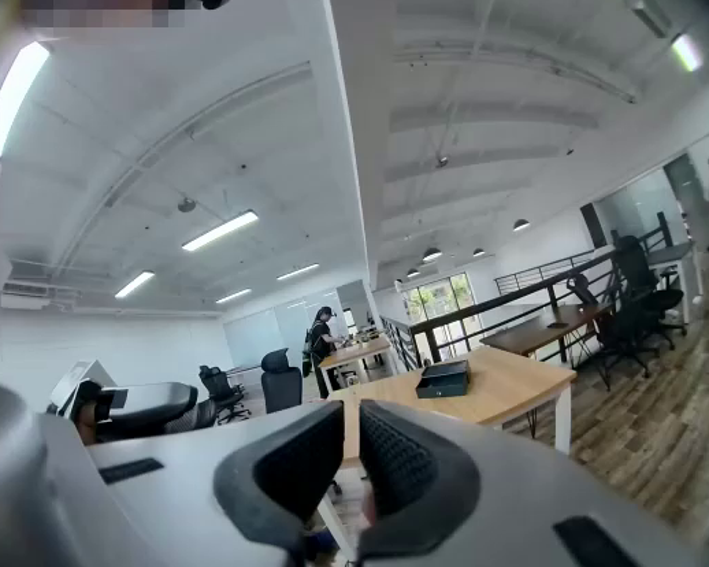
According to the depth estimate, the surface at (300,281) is 6.32 metres from the camera.
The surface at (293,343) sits 5.88 metres from the camera.
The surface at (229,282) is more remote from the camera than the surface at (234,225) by 3.76 metres.
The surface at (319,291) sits 6.26 metres from the camera.
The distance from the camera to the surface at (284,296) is 6.20 metres.
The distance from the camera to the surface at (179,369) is 4.23 metres.
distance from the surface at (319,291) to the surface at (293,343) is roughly 1.77 metres
